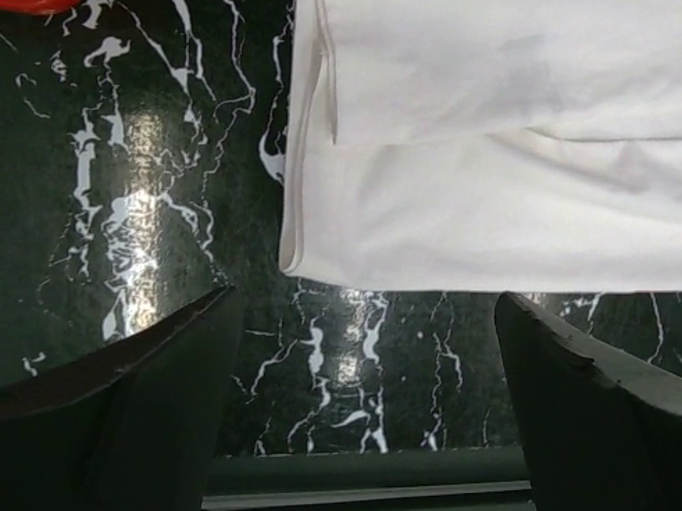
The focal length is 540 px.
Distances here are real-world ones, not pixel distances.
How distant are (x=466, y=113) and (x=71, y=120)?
0.669ft

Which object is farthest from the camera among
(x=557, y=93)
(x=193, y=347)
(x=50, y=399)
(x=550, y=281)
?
(x=550, y=281)

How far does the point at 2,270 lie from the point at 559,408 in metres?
0.285

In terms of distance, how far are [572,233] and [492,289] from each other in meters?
0.061

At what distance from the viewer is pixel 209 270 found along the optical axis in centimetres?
30.3

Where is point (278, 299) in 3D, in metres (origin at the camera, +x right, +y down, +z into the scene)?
(-0.035, 0.025, 0.314)

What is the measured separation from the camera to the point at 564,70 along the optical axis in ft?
0.975

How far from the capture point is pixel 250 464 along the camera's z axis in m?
0.342

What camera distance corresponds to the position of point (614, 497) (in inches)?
3.04

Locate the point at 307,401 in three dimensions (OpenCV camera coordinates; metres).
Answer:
(-0.020, 0.089, 0.334)

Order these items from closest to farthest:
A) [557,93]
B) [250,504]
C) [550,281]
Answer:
[557,93]
[550,281]
[250,504]

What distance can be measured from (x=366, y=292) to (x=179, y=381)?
219 mm

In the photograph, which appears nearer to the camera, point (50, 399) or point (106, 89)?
point (50, 399)

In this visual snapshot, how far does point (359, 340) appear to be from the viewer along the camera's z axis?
1.076ft

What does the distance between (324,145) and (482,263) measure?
0.118 m

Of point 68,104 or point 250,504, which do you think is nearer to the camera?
point 68,104

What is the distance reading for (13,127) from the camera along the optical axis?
269 mm

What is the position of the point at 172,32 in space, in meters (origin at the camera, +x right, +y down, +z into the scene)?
(-0.083, -0.111, 0.268)

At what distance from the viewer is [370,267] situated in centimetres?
31.2

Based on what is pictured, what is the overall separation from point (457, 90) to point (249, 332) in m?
0.179

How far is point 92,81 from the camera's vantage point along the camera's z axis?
26.9cm

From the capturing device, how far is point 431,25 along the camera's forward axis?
0.281 metres
